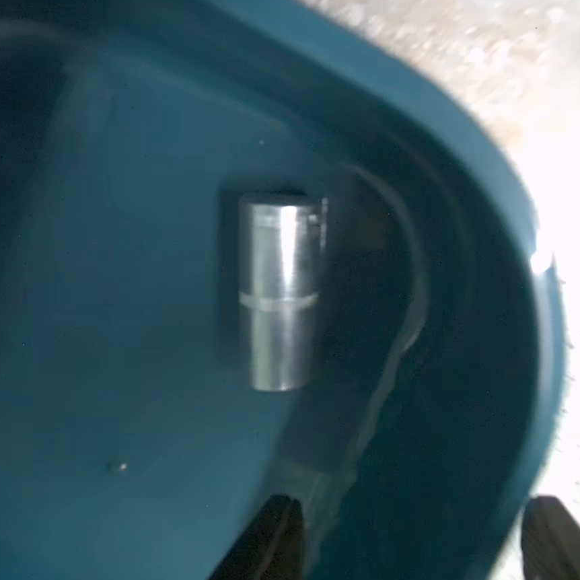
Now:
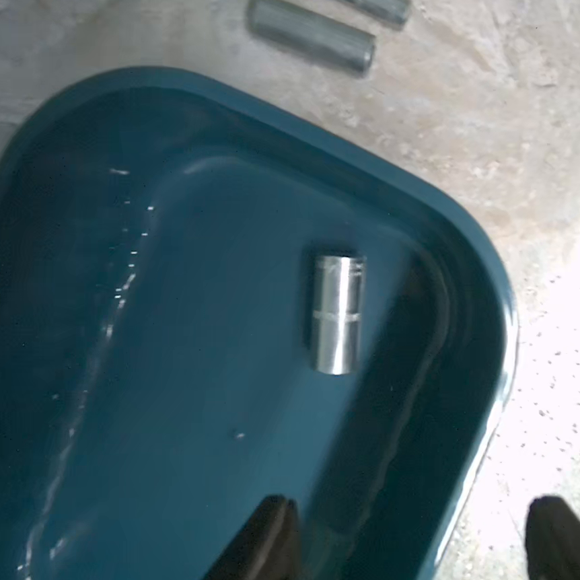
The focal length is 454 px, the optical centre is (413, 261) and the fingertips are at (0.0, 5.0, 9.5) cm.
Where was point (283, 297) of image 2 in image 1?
[181, 267]
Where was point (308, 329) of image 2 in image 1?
[231, 320]
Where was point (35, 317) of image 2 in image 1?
out of view
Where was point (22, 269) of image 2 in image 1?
out of view
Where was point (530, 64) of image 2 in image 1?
out of view
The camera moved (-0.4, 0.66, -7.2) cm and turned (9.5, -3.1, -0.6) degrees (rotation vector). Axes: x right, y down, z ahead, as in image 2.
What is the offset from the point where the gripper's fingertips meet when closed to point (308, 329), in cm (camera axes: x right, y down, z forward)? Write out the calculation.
Same point in image 1: (231, 320)
Lens distortion: small
Corrected for the turn = (231, 320) rotated by (-9.5, 3.1, 0.6) degrees = (252, 395)
Disparity in y = 395 - 329 = 66 px
Pixels from centre = 395 - 261 = 134 px
Depth = (focal length · move down - pixels from centre · move ahead) / disparity = (454 · 0.66 - 134 · (-7.2)) / 66 = (299.64 - (-964.8)) / 66 = 1264.44 / 66 = 19.2 cm
Right of the camera ≈ -4.4 cm
Down from the camera ≈ 2.7 cm
Offset = (right, down, depth) - fingertips = (-4.4, 2.7, 19.2) - (0.0, 5.0, 9.5) = (-4.4, -2.3, 9.7) cm
Between the fingers? no
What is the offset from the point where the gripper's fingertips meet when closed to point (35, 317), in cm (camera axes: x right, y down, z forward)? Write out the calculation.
Same point in image 1: out of view, so can't triangulate
Depth by eye ≈ 15.0 cm
Right of the camera ≈ -12.5 cm
Down from the camera ≈ 1.7 cm
Offset = (right, down, depth) - fingertips = (-12.5, 1.7, 15.0) - (0.0, 5.0, 9.5) = (-12.5, -3.3, 5.5) cm
Between the fingers? no
